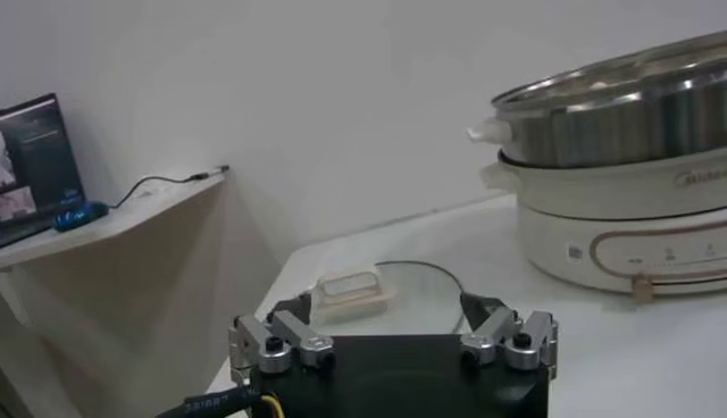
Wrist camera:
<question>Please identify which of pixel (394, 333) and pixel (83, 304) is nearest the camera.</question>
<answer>pixel (394, 333)</answer>
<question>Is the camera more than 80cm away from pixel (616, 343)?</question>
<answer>no</answer>
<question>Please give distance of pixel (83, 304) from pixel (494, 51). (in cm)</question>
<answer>about 113.9cm</answer>
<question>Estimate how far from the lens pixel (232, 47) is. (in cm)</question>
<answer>about 73.8cm</answer>
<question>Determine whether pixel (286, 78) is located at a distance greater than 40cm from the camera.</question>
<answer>yes</answer>
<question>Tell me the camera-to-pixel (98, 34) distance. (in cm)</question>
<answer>about 74.7cm</answer>
